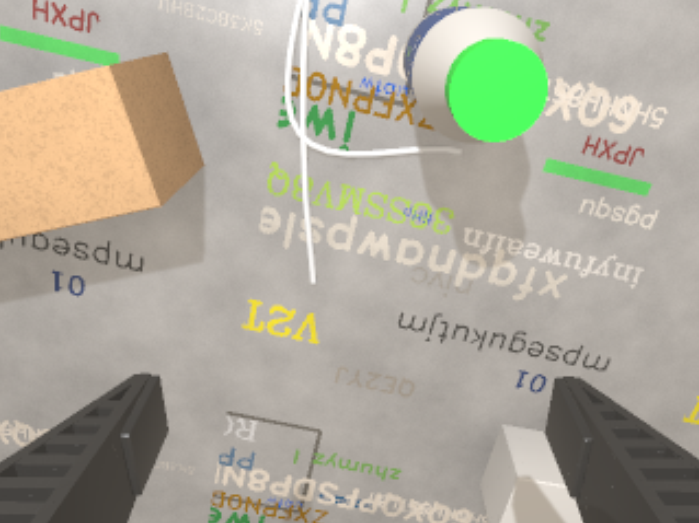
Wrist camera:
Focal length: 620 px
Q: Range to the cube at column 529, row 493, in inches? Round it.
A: Approx. 14 in.
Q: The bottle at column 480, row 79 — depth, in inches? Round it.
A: Approx. 7 in.
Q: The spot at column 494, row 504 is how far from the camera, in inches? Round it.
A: Approx. 15 in.
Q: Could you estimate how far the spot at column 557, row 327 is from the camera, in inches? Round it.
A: Approx. 14 in.
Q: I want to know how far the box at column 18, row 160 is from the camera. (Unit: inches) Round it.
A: Approx. 10 in.
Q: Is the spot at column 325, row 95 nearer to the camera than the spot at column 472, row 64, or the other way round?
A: The spot at column 472, row 64.
